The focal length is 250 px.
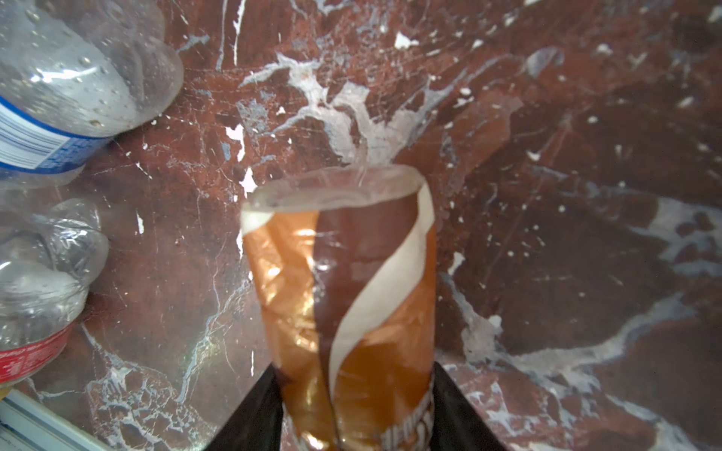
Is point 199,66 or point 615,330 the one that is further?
point 199,66

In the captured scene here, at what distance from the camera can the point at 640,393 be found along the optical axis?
10.1cm

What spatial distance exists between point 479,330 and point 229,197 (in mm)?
138

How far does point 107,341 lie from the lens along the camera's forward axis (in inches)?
7.19

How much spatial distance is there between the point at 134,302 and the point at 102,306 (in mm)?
32

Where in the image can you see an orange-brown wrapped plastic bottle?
(343, 292)

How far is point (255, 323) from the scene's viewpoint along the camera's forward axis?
14.5cm

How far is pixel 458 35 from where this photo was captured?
0.10m

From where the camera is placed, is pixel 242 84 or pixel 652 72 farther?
pixel 242 84

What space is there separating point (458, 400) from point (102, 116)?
0.537ft

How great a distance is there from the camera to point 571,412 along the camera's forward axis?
109 millimetres

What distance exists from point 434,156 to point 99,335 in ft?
0.83

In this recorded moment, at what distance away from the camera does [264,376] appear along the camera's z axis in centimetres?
8.3

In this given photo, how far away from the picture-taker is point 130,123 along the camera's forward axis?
0.12 meters

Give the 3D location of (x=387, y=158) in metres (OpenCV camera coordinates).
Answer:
(0.016, -0.029, 0.113)

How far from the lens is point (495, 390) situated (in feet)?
0.38

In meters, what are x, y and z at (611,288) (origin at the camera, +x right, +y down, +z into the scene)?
(0.101, 0.022, 0.098)
